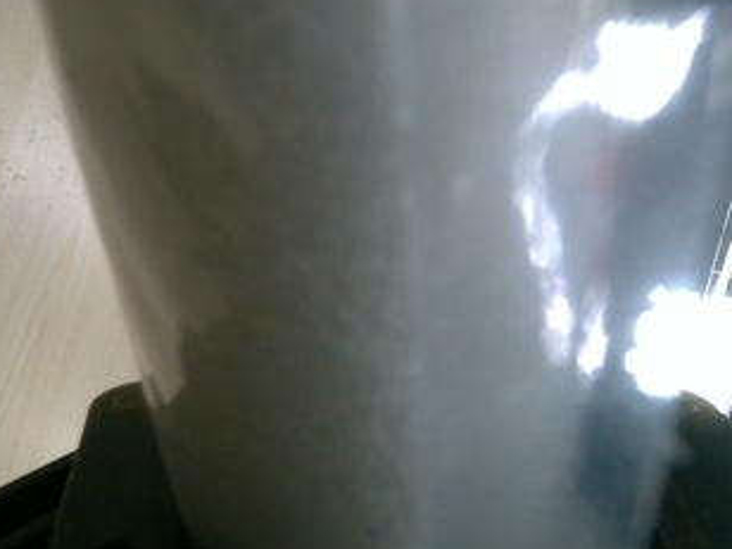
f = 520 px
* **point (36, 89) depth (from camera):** 210 millimeters
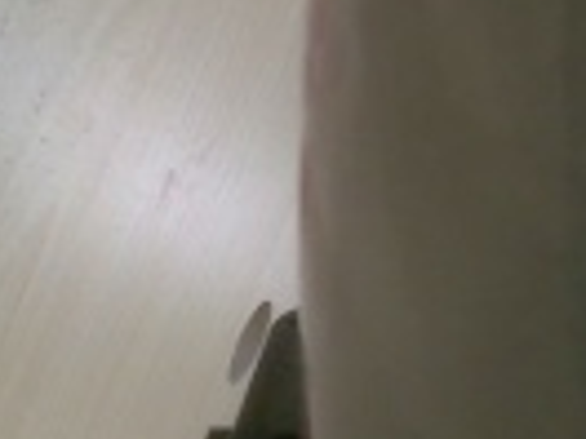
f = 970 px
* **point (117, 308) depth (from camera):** 355 millimeters
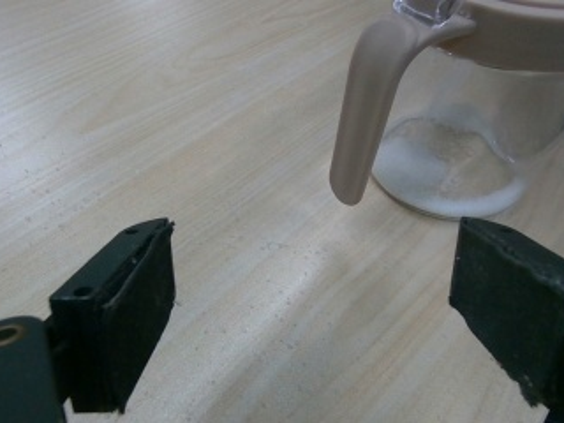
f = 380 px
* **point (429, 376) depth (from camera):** 132 millimeters
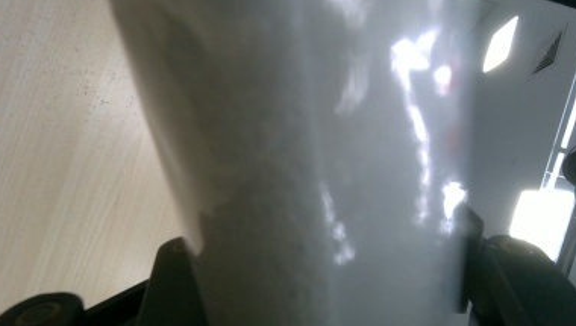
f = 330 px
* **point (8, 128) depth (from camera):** 172 millimeters
